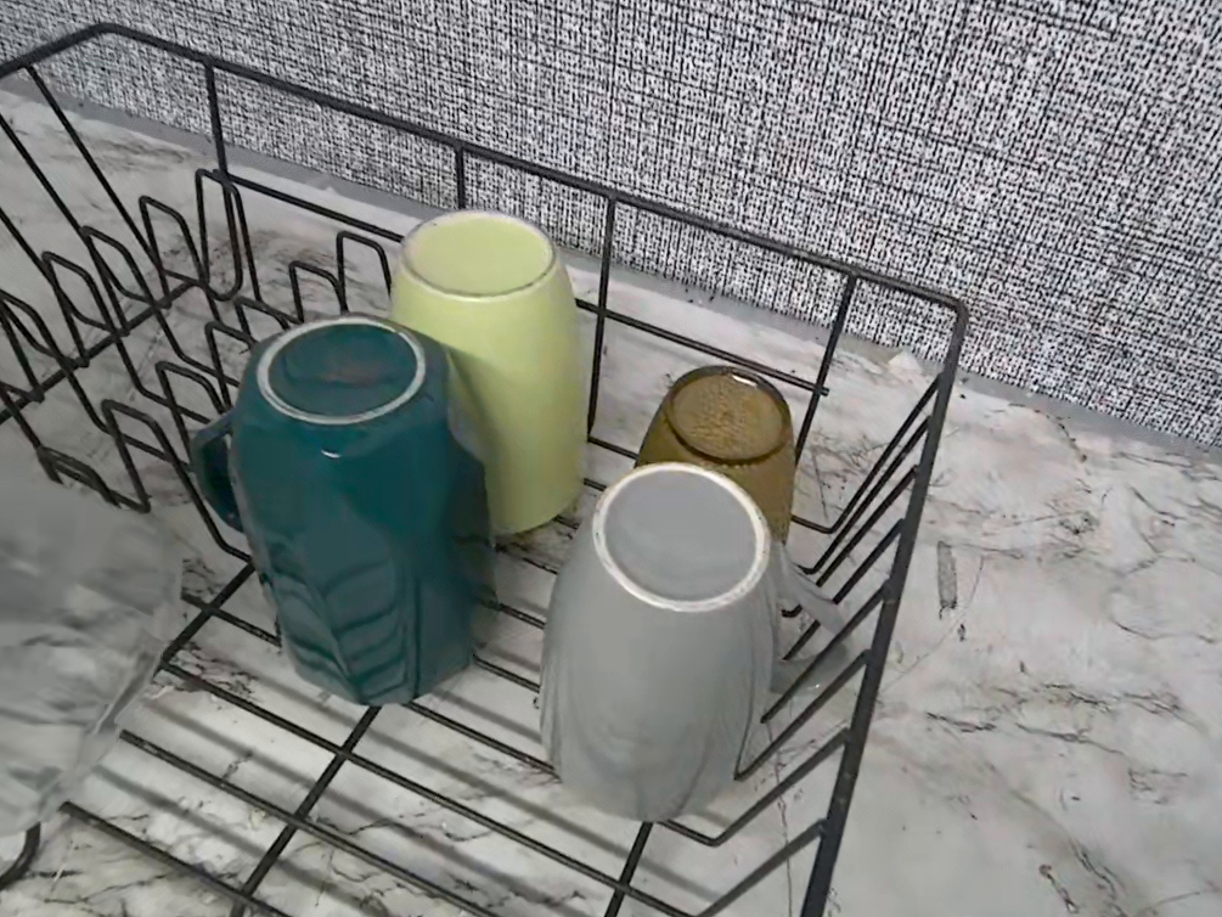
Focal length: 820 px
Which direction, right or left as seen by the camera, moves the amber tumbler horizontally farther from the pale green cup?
right
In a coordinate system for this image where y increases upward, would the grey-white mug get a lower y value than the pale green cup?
yes
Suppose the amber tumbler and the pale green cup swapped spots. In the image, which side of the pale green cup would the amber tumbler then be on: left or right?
left
